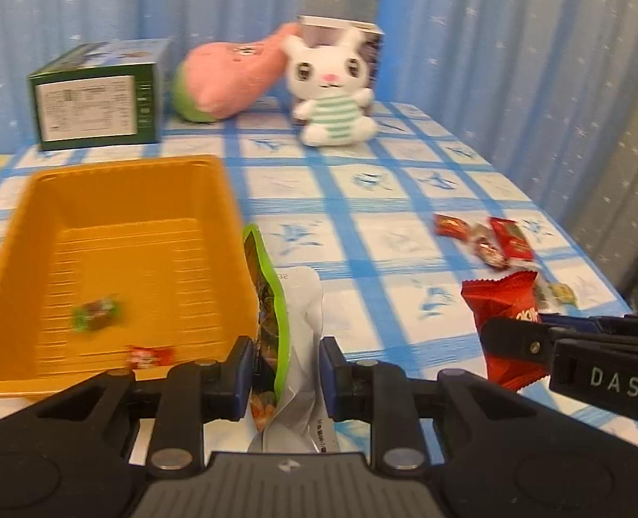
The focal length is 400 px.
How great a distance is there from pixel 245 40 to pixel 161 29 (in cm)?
20.4

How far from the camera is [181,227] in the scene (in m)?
0.410

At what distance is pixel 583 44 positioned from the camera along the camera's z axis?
29.29 inches

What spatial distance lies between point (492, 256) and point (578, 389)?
345 mm

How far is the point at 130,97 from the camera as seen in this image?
495 millimetres

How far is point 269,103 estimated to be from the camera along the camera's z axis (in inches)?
29.14

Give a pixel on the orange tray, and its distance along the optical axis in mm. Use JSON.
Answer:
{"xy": [1, 317], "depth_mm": 222}

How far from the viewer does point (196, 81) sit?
569mm

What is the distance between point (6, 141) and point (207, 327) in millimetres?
1140

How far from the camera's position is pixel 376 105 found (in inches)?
32.52

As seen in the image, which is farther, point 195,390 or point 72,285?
point 72,285

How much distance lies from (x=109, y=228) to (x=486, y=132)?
873 mm

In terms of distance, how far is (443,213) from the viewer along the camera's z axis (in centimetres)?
50.6

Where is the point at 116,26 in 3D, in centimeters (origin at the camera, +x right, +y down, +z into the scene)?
(-45.6, -53.6, 71.1)

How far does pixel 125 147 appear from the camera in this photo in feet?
1.740

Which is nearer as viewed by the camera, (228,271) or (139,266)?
(228,271)

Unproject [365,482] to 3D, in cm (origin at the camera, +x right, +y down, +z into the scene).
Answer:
(0.8, 3.6, 5.6)

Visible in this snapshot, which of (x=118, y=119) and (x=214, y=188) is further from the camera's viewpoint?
(x=118, y=119)
